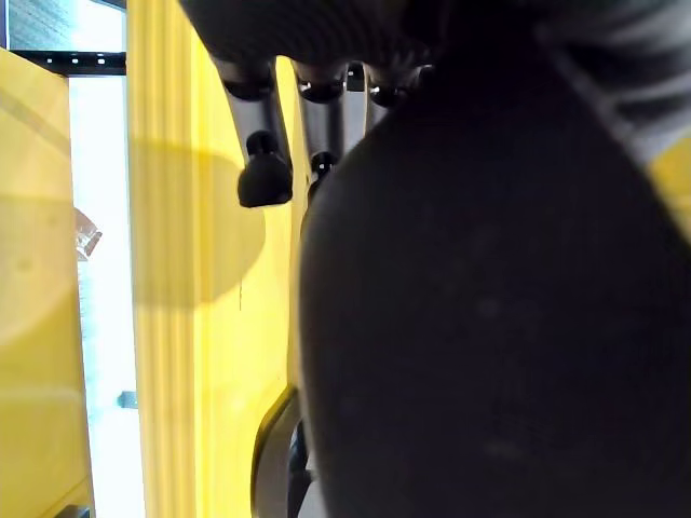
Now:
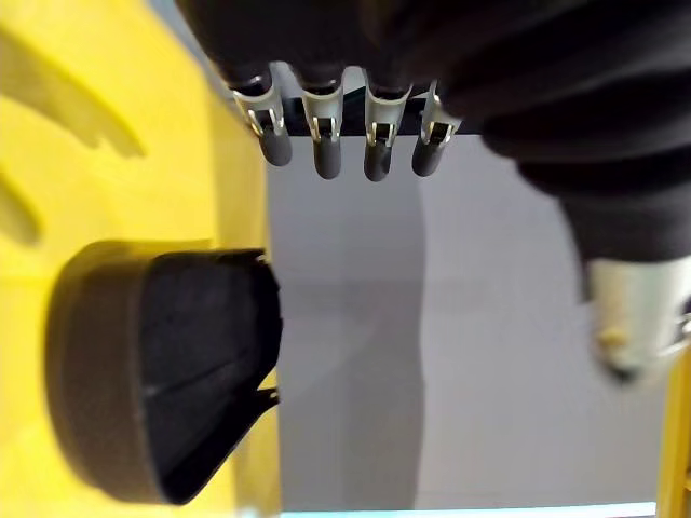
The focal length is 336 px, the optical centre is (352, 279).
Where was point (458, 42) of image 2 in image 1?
on the gripper
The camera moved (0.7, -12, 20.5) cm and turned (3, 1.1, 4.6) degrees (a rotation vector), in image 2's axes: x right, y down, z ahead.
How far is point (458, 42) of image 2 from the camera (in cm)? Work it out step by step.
Match in image 1: it moves with the camera, so can't triangulate
Depth ≈ 5.3 cm
